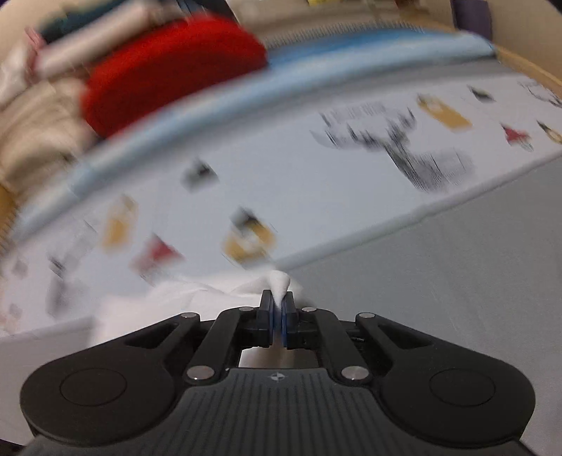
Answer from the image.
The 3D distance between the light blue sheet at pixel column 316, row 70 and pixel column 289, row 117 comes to 21.9 cm.
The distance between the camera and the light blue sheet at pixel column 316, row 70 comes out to 57.1 cm.
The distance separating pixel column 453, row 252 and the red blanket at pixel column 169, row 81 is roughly 78.9 cm.
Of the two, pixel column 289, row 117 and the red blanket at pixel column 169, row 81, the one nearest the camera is pixel column 289, row 117.
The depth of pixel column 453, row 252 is 23.0 cm.
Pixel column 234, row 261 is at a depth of 30.3 cm.
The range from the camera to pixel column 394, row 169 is 32.4 cm.
